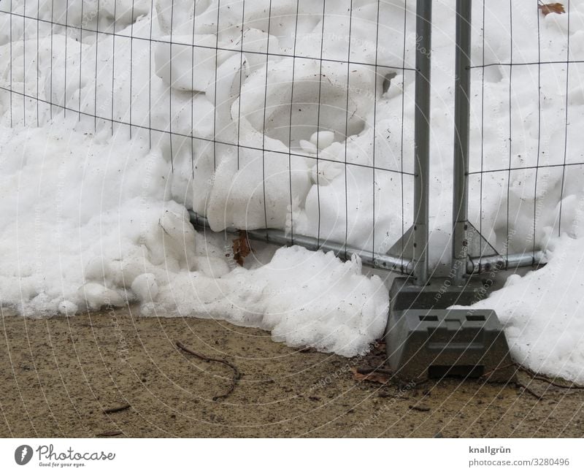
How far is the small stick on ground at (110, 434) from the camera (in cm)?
277.3
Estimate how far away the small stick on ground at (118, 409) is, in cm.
293.2
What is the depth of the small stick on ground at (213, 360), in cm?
331.6
